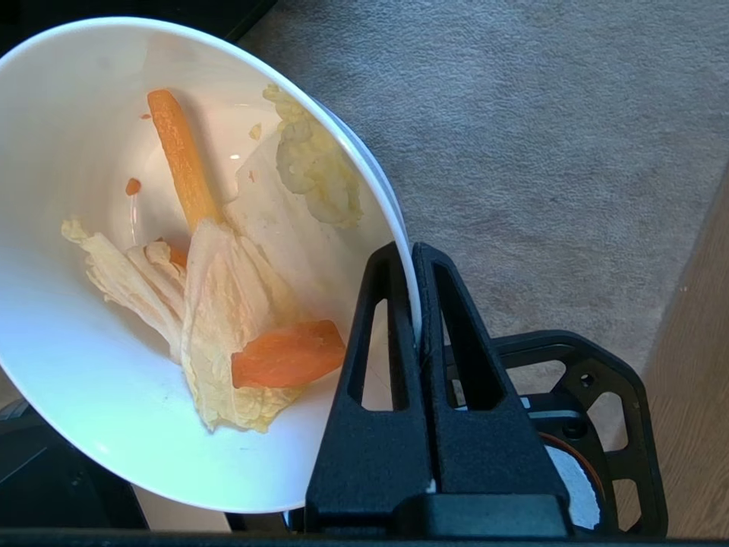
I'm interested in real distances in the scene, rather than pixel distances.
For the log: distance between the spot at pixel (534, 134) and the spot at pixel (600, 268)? Estimated: 23.5 centimeters.
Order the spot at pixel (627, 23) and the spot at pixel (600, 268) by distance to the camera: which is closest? Closer: the spot at pixel (627, 23)
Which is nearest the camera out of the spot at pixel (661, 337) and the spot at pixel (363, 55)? The spot at pixel (363, 55) is the nearer one.
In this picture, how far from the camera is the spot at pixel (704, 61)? It's 63.1 centimeters away.
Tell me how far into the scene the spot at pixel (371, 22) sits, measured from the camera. I'd say 66.2 centimeters.
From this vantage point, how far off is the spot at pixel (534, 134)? Around 69.0 centimeters.
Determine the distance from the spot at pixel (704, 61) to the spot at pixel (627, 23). I get 11.5 centimeters.
